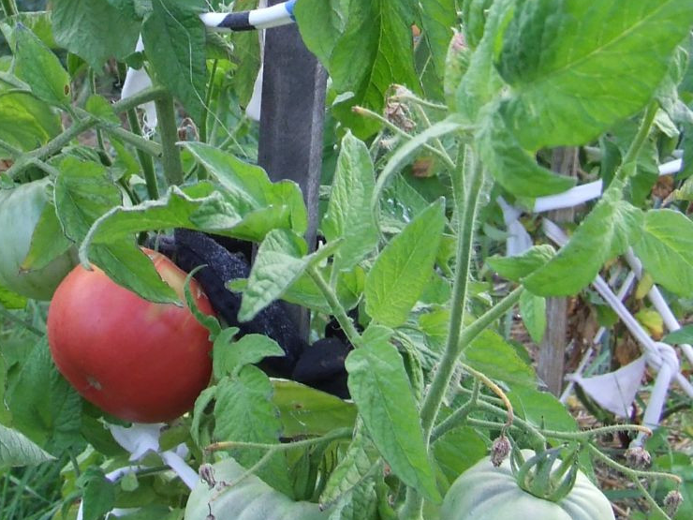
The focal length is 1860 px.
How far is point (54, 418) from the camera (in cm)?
106.8
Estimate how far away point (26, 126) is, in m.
1.070
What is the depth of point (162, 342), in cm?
93.8
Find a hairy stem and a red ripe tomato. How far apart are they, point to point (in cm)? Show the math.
Hairy stem: at (460, 288), depth ≈ 77.0 cm
Red ripe tomato: at (130, 344), depth ≈ 93.3 cm
Gap in the image plane ≈ 14.6 cm
Depth gap = 93.3 - 77.0 = 16.3 cm
Distance = sqrt(gap in the image plane^2 + depth gap^2) = sqrt(14.6^2 + 16.3^2) = 21.9 cm
